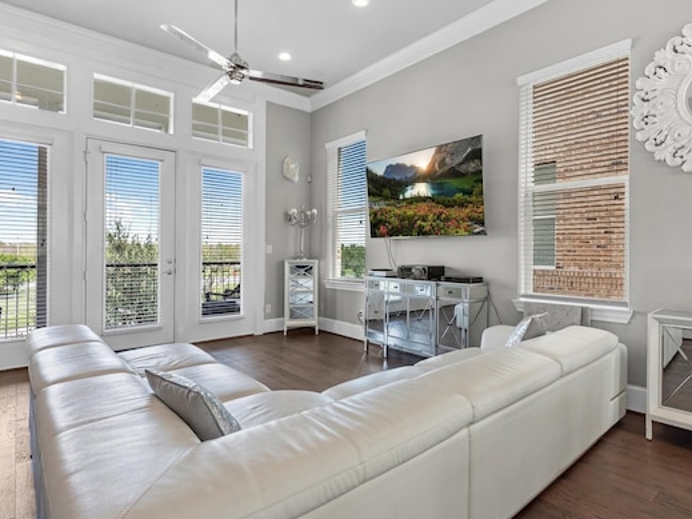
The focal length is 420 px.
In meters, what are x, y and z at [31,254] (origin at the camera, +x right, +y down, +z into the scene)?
(-2.94, -0.06, 4.18)

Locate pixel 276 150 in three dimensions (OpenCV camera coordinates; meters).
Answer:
(-0.91, -1.47, 5.64)

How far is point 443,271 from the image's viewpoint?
398 cm

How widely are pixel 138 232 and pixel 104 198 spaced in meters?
0.46

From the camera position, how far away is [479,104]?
3.68 metres

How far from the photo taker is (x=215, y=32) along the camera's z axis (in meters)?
4.13

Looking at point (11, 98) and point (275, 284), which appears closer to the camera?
point (11, 98)

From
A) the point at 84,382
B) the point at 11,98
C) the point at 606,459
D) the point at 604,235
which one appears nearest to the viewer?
the point at 84,382

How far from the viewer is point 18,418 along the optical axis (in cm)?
301

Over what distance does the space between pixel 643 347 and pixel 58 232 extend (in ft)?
16.7

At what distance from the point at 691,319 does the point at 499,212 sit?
65.0 inches

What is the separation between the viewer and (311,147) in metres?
5.95

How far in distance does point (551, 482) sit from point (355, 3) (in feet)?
12.2

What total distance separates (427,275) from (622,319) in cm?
163

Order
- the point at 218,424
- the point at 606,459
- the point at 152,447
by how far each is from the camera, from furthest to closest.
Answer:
1. the point at 606,459
2. the point at 218,424
3. the point at 152,447

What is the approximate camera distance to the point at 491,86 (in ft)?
11.7

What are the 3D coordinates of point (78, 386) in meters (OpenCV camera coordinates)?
(-0.95, 0.45, 1.59)

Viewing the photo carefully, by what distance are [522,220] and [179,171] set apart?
12.3 feet

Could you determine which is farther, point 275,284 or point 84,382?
point 275,284

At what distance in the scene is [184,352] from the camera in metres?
2.74

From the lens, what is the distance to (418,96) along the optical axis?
4302 millimetres

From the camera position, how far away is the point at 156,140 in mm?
4754

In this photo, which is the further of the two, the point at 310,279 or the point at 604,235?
the point at 310,279
